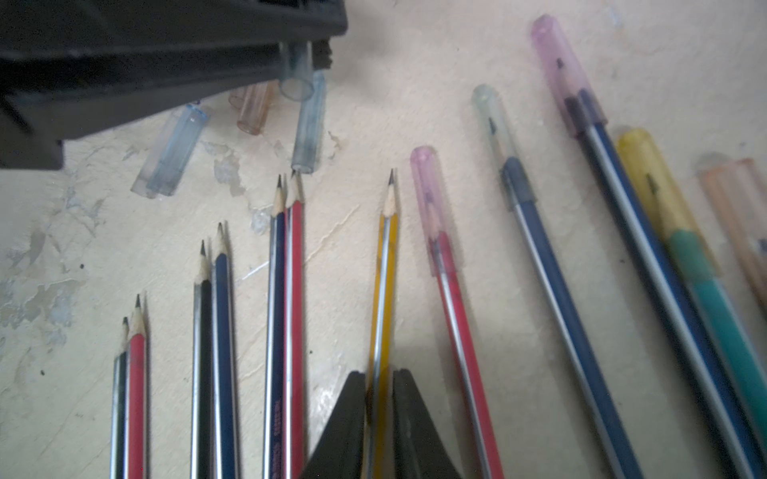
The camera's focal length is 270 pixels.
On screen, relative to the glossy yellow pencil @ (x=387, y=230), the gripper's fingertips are lower.
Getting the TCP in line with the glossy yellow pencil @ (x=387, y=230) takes 3 millimeters right and 42 millimeters up.
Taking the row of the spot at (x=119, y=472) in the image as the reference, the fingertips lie above it.
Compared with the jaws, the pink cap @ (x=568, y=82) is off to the right.
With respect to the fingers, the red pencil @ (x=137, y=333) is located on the left.
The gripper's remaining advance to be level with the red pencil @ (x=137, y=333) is 32 millimeters.
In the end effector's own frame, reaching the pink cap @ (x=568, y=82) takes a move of 68 millimeters right, 91 millimeters up and 50 millimeters forward.
